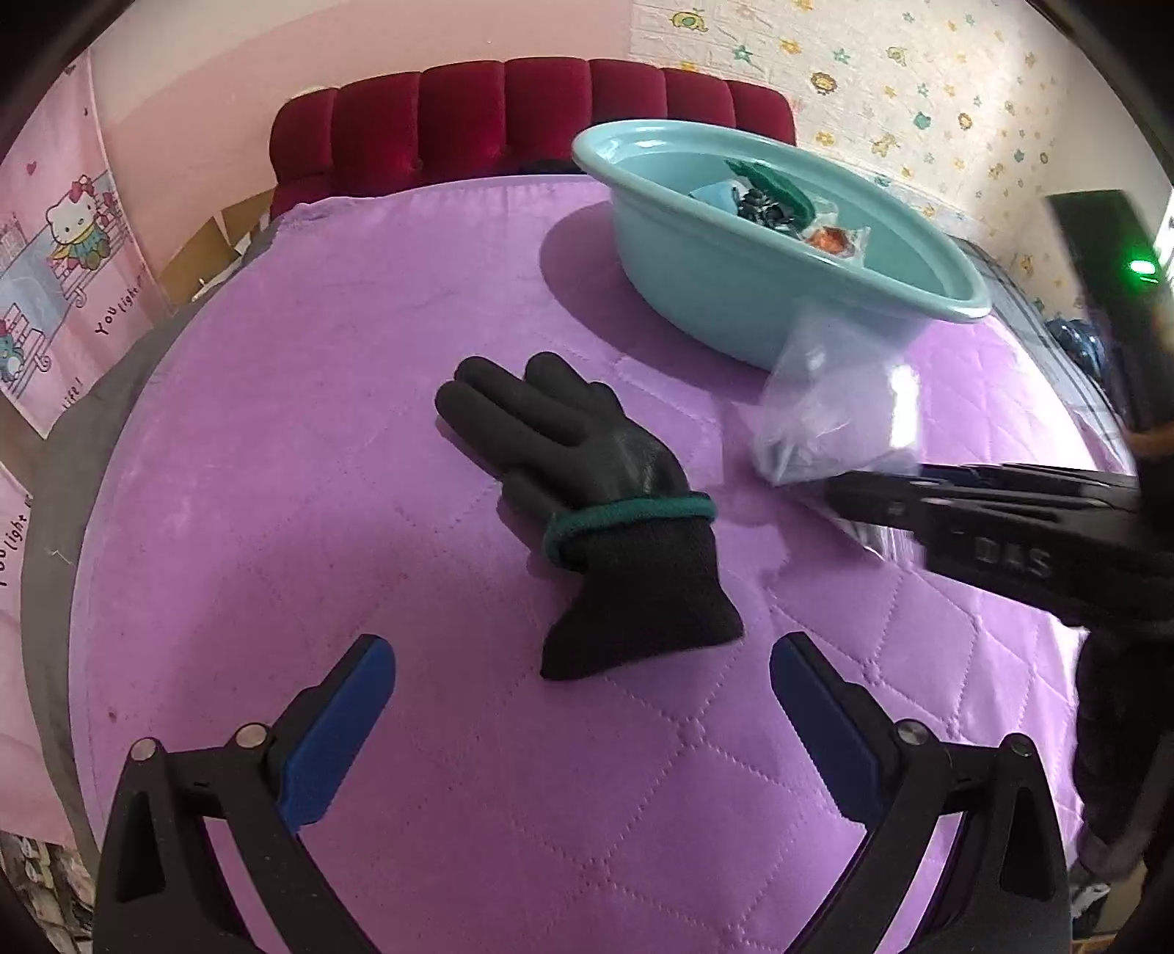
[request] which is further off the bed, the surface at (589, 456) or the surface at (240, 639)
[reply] It's the surface at (589, 456).
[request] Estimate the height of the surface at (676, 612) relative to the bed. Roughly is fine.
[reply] Its height is 4 cm.
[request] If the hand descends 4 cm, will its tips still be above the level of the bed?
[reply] No.
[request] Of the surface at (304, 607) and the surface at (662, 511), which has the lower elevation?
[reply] It's the surface at (304, 607).
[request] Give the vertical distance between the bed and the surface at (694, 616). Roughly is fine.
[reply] It's 4 cm up.
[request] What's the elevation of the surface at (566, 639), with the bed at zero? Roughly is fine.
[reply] Its height is 2 cm.
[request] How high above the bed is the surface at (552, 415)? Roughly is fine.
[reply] Its height is 3 cm.
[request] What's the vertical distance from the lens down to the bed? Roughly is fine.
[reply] The camera is at 16 cm.
